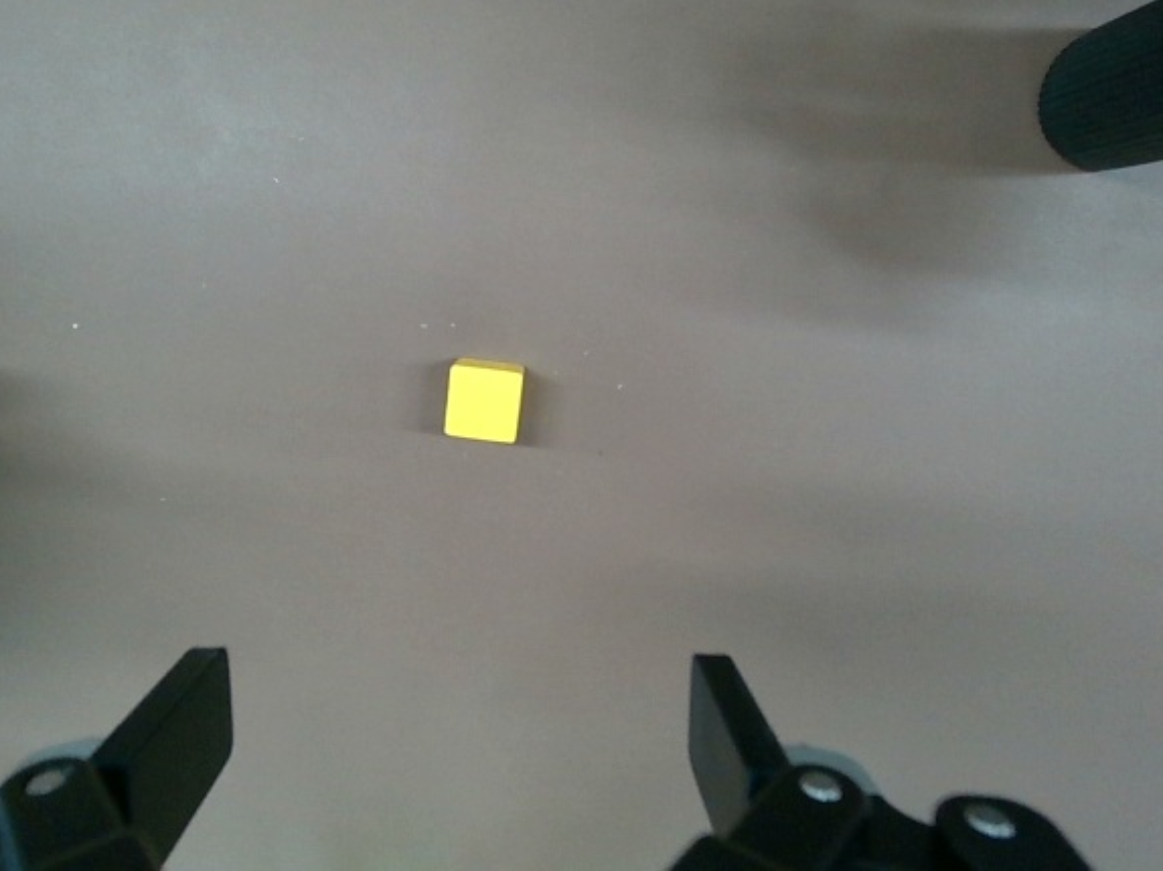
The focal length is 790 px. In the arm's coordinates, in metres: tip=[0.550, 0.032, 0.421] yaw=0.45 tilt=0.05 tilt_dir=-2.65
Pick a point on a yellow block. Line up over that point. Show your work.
Yellow block: pixel (485, 389)
Where the gripper would land: (528, 399)
Offset right in the image ≈ -0.028 m
Offset up in the image ≈ 0.013 m
Image right, in the arm's axes = (cos(yaw), sin(yaw)) = (cos(0.45), sin(0.45)) = (0.900, 0.435)
Image up, in the arm's axes = (-sin(yaw), cos(yaw)) = (-0.435, 0.900)
Move = offset right × image right + offset up × image up = -0.028 × (0.900, 0.435) + 0.013 × (-0.435, 0.900) = (-0.031, 0.000) m
New position = tip + move = (0.550, 0.032) + (-0.031, 0.000) = (0.519, 0.032) m
Length of the move = √((-0.031)² + 0.000²) = 0.031 m
Lined up already (within 0.02 m)? 0.031 ≥ 0.02, so no
